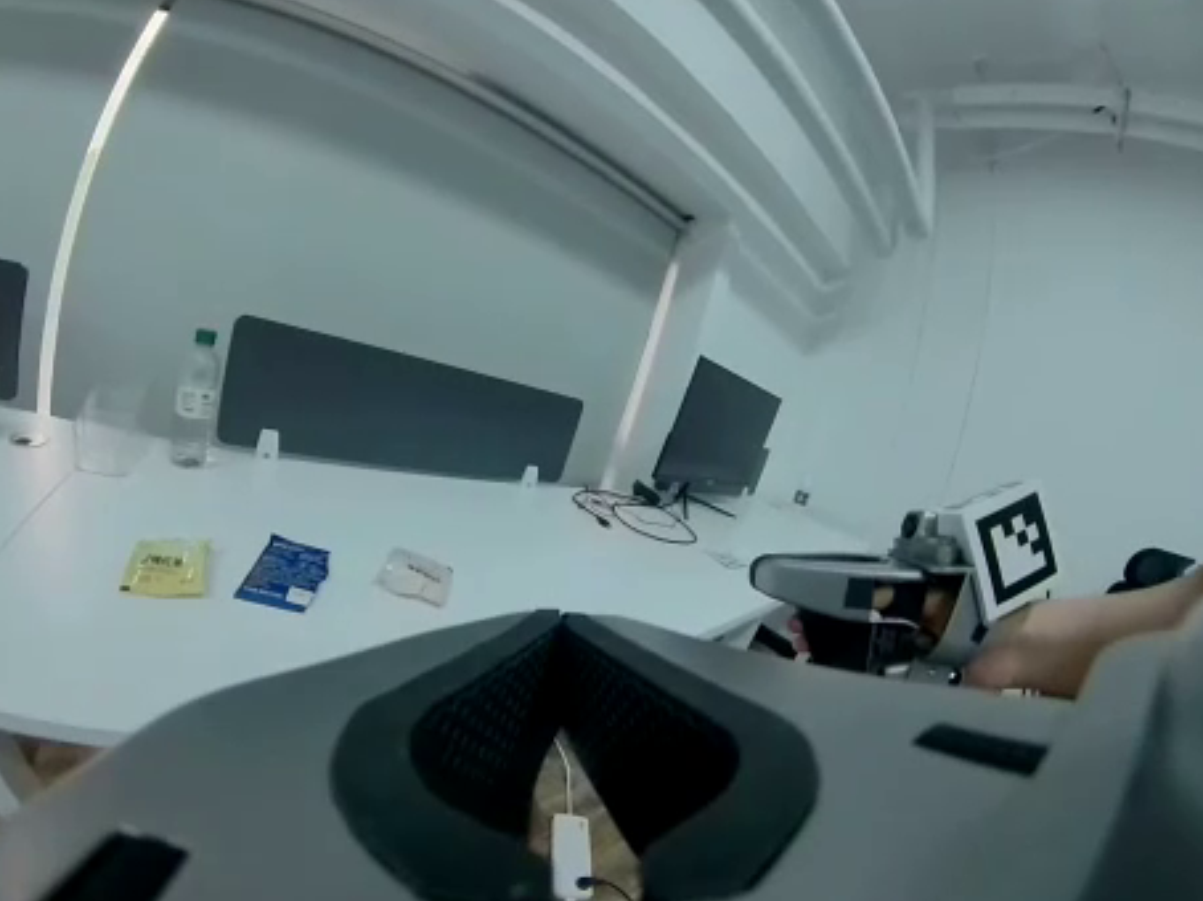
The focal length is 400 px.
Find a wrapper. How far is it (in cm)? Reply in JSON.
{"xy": [417, 576], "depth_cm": 47.5}
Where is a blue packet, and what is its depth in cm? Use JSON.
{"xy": [287, 571], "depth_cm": 38.6}
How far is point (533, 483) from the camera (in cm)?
101.9
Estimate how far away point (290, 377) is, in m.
0.64
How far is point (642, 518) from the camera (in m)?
1.04
